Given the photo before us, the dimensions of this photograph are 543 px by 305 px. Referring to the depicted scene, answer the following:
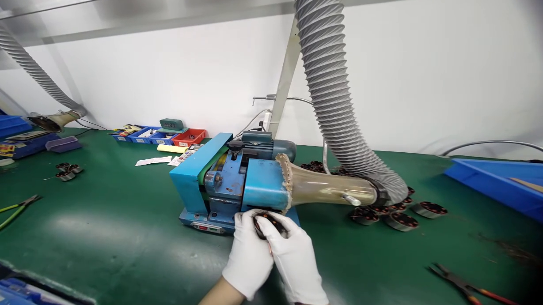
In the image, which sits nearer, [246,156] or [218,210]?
[218,210]

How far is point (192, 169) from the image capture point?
206 millimetres

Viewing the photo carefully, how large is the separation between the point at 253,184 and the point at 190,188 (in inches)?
4.52

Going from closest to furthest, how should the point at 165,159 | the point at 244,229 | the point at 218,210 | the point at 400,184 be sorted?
the point at 244,229, the point at 218,210, the point at 400,184, the point at 165,159

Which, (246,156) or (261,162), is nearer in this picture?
(261,162)

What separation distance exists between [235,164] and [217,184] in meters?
0.081

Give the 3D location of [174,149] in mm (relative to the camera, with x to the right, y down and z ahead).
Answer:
(-467, -22, 571)

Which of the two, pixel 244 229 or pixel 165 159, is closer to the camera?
pixel 244 229

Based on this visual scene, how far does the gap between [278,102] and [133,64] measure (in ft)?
2.507

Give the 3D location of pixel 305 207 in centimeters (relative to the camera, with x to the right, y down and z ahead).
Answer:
(9.7, 22.6, 49.4)

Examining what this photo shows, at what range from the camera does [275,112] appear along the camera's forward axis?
640 millimetres

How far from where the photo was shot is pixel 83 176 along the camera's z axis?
1.126 feet

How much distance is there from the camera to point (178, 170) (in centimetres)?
19.8

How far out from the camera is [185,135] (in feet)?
2.426

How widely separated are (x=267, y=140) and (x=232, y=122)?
41.3 centimetres

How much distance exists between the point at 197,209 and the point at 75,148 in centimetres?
95.0

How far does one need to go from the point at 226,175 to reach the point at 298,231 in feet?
0.541

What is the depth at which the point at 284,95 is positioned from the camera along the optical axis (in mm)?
586

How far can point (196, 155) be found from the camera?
0.271m

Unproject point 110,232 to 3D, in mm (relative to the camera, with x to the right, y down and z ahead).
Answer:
(-393, 275, 234)

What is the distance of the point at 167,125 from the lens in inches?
27.01

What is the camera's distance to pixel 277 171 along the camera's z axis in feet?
1.017

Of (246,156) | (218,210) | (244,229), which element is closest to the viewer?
(244,229)
